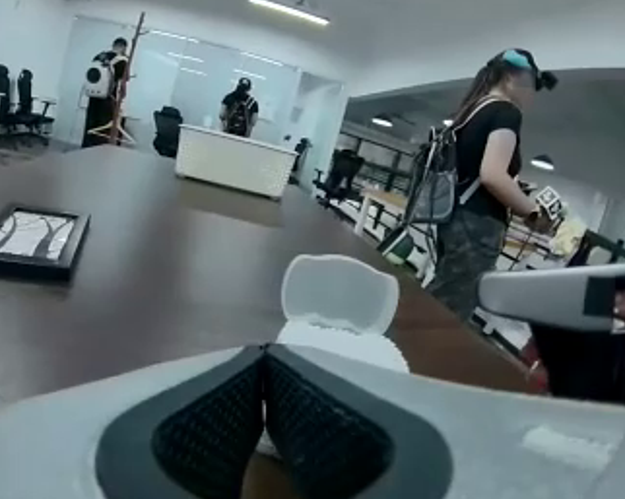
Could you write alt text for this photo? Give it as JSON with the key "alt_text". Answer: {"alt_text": "A gripper's view across a dark tabletop in an office-like room, with several people wearing backpacks standing around it."}
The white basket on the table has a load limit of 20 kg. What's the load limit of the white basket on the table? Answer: The white basket's load limit is 20 kg.
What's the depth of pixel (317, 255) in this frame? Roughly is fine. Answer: Approx. 0.52 meters
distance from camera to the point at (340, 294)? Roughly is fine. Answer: Approx. 0.19 meters
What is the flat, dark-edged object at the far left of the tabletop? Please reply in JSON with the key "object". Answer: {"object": "picture frame"}
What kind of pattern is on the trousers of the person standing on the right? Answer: The trousers have a camouflage pattern.
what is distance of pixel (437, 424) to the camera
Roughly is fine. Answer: Approx. 0.06 meters
